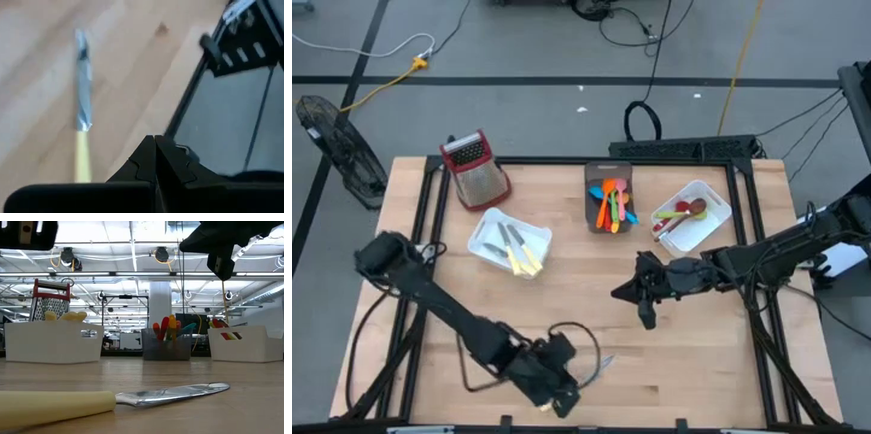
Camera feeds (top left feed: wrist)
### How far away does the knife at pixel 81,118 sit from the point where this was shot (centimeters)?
19.9 centimeters

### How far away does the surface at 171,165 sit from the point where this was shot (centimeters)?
7.1 centimeters

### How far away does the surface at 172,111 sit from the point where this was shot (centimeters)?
27.8 centimeters

